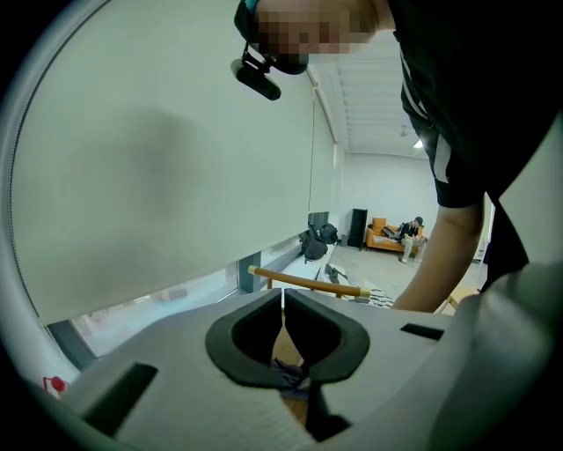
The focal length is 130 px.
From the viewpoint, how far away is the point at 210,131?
0.368 meters

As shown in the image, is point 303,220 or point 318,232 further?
point 318,232

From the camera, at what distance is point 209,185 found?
410 mm

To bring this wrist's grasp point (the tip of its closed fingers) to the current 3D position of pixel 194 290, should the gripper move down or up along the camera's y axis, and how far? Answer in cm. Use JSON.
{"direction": "down", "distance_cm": 39.3}

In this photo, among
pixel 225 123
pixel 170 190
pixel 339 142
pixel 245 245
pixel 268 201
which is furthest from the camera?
pixel 339 142

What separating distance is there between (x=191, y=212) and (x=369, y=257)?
10.593 feet

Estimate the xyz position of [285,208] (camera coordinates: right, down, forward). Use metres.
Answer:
(0.022, -0.096, 0.927)

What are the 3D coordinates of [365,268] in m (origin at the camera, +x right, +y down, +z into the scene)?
(1.458, 0.812, 2.040)

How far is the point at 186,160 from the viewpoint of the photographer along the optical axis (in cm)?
32.4

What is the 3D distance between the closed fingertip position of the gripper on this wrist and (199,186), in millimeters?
415

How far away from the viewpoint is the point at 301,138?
104.7cm

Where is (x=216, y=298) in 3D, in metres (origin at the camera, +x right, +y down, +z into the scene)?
(-0.419, 0.489, 0.732)

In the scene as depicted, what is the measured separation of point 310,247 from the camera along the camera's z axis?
4.938 feet

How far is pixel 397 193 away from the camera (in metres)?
2.861

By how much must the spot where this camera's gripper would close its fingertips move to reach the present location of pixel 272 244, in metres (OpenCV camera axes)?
(-0.071, 0.087, 0.708)

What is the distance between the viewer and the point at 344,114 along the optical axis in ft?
6.477

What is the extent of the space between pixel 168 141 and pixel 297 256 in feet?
5.167

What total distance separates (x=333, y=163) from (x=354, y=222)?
63.24 inches

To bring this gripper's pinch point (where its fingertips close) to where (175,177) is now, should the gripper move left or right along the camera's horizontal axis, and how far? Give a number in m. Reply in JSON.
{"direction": "left", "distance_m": 0.309}

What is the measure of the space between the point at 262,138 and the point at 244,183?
272 millimetres

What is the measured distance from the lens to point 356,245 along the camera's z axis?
321.4cm

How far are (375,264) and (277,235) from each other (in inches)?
92.59

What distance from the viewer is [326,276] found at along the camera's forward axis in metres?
1.095

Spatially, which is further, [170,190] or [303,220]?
[303,220]

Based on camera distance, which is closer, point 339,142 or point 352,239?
point 339,142

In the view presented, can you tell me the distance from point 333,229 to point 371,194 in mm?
1992

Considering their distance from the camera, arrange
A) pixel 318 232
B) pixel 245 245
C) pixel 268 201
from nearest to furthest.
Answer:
pixel 245 245 < pixel 268 201 < pixel 318 232
